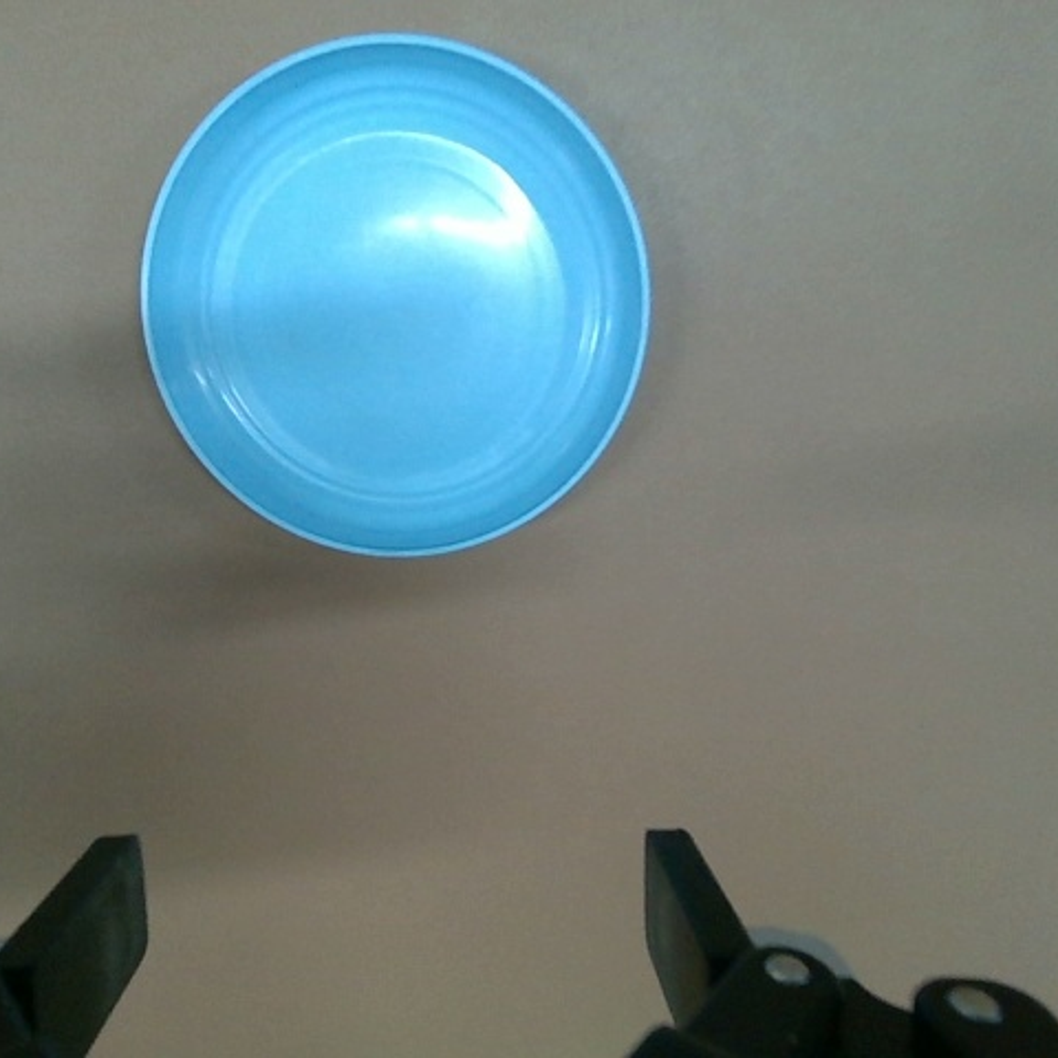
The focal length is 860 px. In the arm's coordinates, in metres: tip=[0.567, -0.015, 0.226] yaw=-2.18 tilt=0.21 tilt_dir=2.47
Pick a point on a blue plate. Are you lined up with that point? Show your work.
Blue plate: pixel (395, 265)
Spot straight below the gripper: (428, 512)
Error right in the image ≈ -0.012 m
Error up in the image ≈ 0.101 m
Image right, in the arm's axes = (cos(yaw), sin(yaw)) = (cos(-2.18), sin(-2.18)) = (-0.572, -0.820)
Image up, in the arm's axes = (-sin(yaw), cos(yaw)) = (0.820, -0.572)
Move = error right × image right + error up × image up = -0.012 × (-0.572, -0.820) + 0.101 × (0.820, -0.572) = (0.090, -0.048) m
New position = tip + move = (0.567, -0.015) + (0.090, -0.048) = (0.657, -0.063) m
Length of the move = √(0.090² + (-0.048)²) = 0.102 m
Lined up (within 0.02 m)? 0.102 ≥ 0.02, so no
